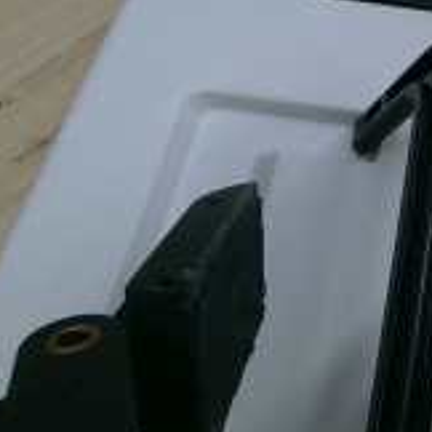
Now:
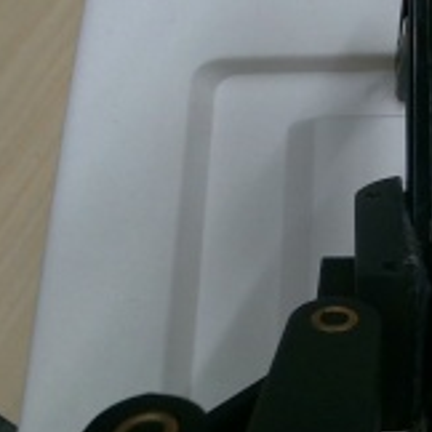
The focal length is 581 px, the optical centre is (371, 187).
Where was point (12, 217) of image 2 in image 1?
out of view
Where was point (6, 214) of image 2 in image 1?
out of view
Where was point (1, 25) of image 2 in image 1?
out of view
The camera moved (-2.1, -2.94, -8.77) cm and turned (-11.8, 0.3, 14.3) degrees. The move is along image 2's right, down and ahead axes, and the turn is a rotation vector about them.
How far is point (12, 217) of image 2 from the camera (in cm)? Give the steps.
In image 1: out of view, so can't triangulate
Estimated depth ≈ 28.2 cm
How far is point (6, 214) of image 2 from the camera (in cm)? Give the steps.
In image 1: out of view, so can't triangulate
Estimated depth ≈ 28.2 cm
